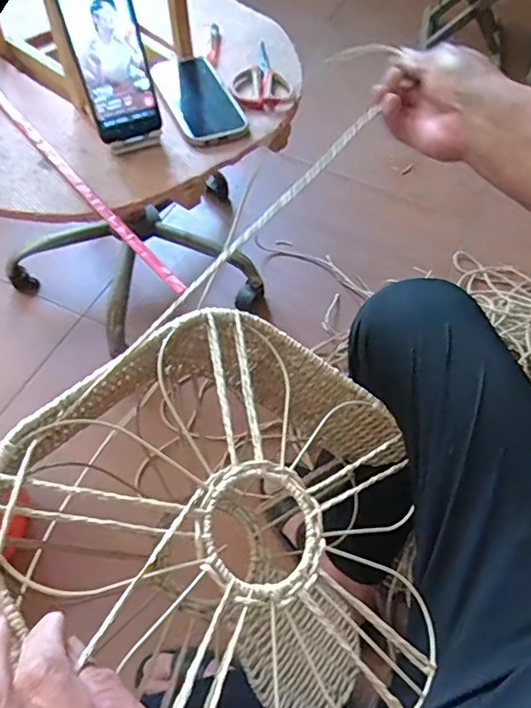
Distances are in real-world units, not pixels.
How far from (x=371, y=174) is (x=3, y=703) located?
1170 mm

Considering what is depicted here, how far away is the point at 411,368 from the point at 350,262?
0.662 meters

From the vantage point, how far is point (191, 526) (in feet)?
1.193

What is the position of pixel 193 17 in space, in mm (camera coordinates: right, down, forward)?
(-106, -498, 820)

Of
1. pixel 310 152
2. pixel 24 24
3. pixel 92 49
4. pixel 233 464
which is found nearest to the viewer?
pixel 233 464

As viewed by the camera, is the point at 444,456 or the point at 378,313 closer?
the point at 444,456

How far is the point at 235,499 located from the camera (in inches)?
19.64

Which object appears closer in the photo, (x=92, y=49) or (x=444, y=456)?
(x=444, y=456)

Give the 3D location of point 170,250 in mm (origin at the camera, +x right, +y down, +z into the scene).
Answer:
(-185, -202, 1066)

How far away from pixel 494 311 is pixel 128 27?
702 mm

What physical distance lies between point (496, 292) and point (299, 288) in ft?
1.240

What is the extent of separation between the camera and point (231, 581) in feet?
1.164

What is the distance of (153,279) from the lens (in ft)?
3.496

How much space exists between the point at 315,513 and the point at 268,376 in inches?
6.35

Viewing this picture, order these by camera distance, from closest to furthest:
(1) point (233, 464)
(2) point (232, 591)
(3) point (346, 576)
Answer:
(2) point (232, 591), (1) point (233, 464), (3) point (346, 576)

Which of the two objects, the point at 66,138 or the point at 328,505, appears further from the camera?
the point at 66,138

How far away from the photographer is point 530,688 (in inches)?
13.78

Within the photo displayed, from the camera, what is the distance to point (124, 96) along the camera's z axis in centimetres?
61.1

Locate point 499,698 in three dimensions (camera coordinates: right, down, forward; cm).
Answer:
(16.4, 24.2, 35.3)

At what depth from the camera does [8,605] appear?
0.297m

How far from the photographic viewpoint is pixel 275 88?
28.70 inches

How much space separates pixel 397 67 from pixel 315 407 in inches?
12.81

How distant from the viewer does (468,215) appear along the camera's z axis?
1152mm
